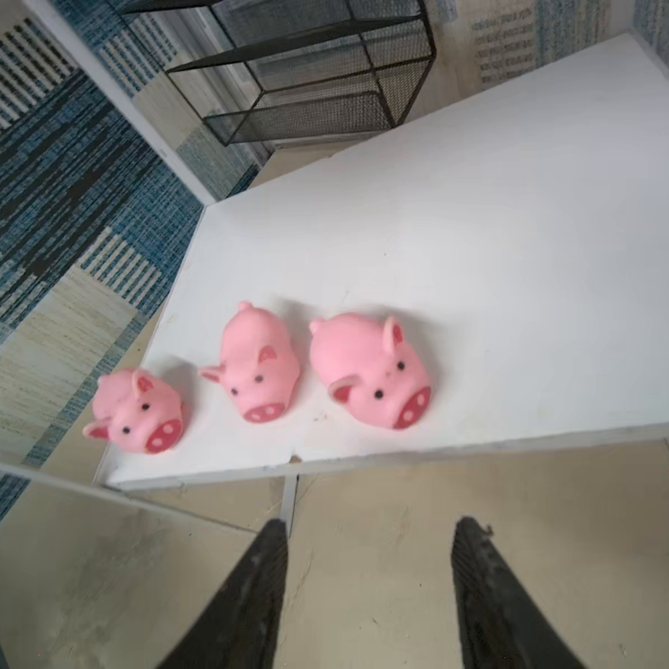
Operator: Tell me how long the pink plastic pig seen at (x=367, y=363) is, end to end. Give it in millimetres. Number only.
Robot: 44
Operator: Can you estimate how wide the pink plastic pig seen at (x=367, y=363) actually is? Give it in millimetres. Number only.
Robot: 30
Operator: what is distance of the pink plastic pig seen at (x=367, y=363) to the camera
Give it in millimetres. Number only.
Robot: 122
